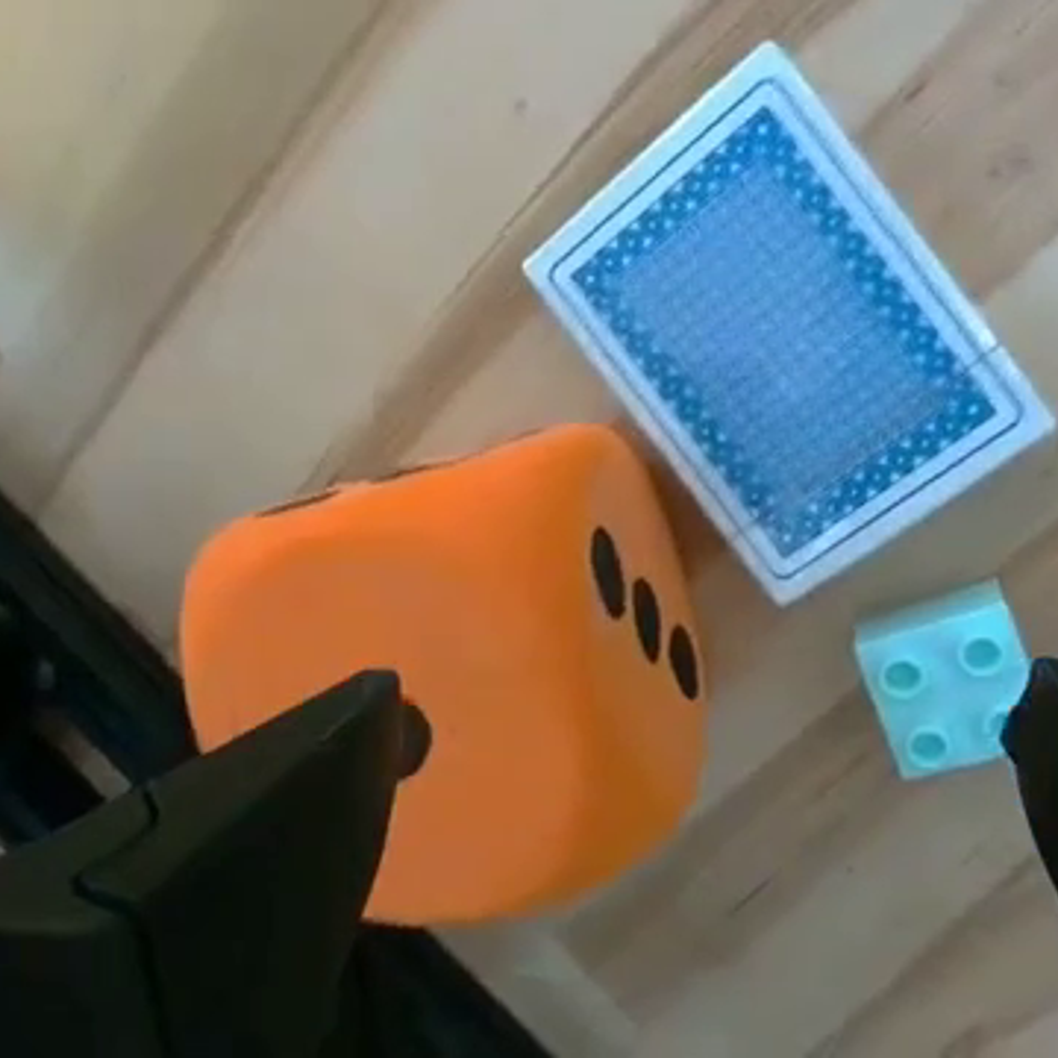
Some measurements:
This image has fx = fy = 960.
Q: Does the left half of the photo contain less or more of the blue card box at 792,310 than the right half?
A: less
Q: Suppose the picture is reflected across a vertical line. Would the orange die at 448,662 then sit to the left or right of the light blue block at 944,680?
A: right
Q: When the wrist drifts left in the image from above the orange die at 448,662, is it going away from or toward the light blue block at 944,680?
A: away from
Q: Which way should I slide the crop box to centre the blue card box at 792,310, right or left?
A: right
